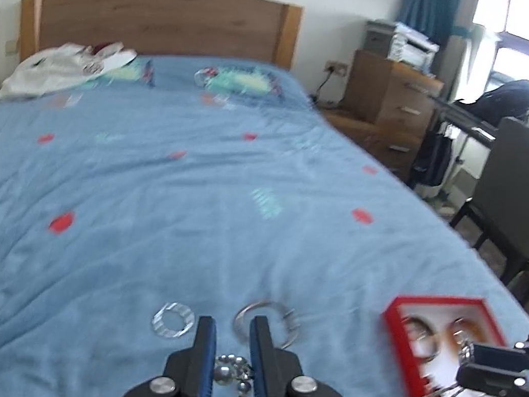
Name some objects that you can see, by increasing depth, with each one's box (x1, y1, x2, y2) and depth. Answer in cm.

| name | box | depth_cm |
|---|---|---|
| white printer | [362, 20, 439, 74] | 137.3 |
| black bag | [408, 133, 453, 188] | 152.7 |
| wooden drawer cabinet | [323, 50, 443, 181] | 155.7 |

